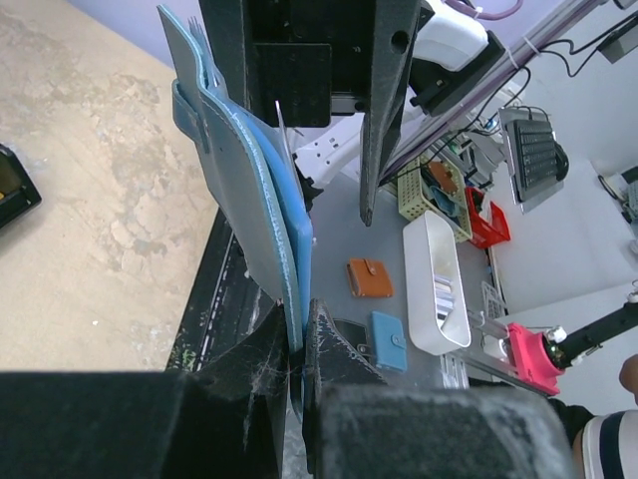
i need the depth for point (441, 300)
Close to 32.8 inches.
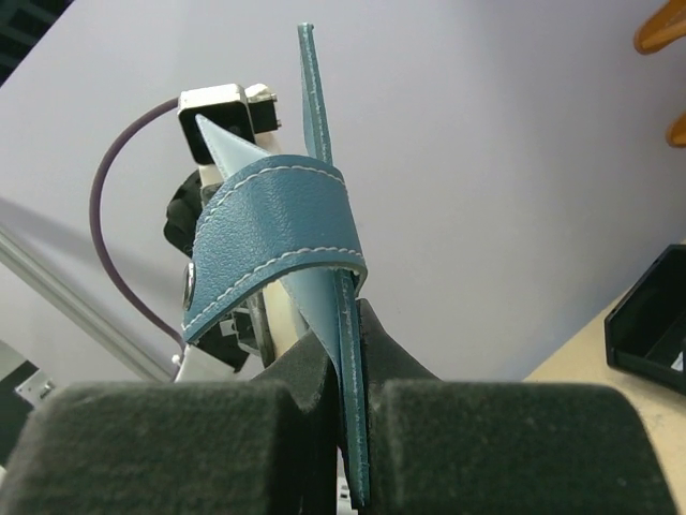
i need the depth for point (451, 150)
Close to 25.2 inches.
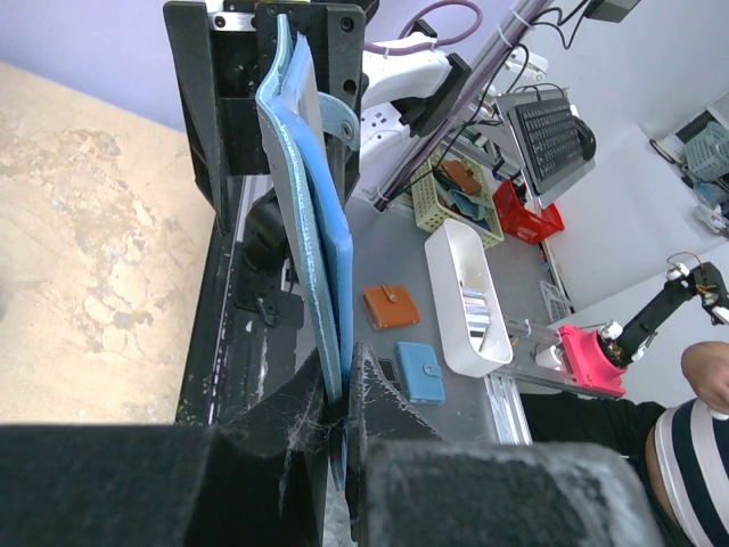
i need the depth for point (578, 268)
Close to 116.5 inches.
